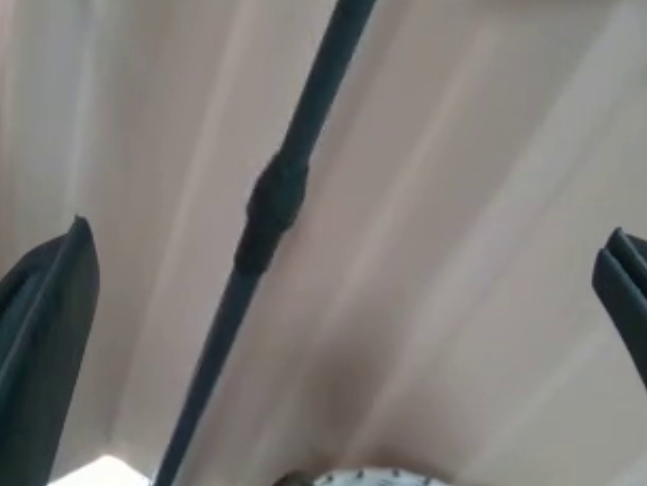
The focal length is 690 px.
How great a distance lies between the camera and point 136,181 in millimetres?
689

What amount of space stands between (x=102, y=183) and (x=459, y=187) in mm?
352

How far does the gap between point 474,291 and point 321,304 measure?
0.170 meters

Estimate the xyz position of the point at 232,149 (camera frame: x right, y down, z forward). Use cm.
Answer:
(-8.7, -8.8, 66.4)

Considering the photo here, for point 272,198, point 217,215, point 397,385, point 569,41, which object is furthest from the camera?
point 397,385

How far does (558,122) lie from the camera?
62.9cm

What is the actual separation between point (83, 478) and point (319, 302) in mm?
524

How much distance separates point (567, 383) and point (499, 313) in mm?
156

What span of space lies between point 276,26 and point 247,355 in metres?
0.421

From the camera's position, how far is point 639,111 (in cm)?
62.1

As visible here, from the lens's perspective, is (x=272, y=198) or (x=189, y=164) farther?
(x=189, y=164)

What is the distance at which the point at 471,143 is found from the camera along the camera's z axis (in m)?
0.645

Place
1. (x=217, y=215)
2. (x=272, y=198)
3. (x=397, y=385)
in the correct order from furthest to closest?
(x=397, y=385)
(x=217, y=215)
(x=272, y=198)

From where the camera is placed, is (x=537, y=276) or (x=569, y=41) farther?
(x=537, y=276)

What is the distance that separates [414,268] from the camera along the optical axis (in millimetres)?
744

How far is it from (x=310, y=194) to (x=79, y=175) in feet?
0.758

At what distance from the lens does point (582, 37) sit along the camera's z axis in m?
0.579

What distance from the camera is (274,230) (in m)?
0.481

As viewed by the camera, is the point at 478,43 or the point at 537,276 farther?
the point at 537,276

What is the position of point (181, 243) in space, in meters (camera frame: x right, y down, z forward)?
(-0.154, 0.001, 0.742)

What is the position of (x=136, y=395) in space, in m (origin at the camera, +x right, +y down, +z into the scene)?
(-0.260, 0.213, 0.941)

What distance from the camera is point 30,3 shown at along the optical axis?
0.575 metres

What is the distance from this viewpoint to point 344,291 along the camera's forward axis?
2.533ft
